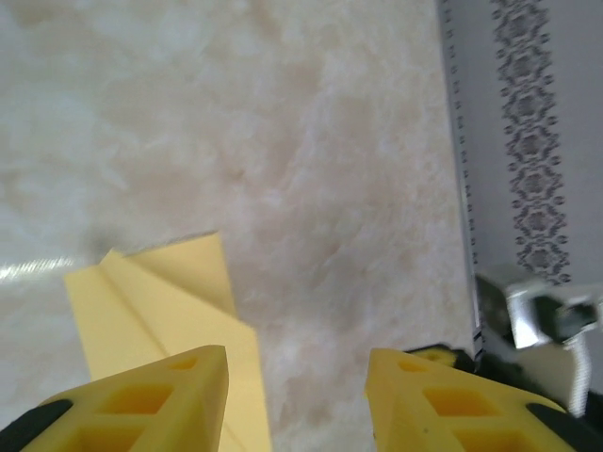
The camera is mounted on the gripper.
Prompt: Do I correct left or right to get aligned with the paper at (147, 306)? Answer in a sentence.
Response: The side of the gripper that the paper is on is the left.

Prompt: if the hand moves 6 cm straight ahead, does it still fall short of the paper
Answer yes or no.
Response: yes

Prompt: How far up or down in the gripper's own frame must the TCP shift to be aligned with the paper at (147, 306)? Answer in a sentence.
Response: In the end effector's frame, the vertical correction needed to align with the paper at (147, 306) is 6.3 cm down.

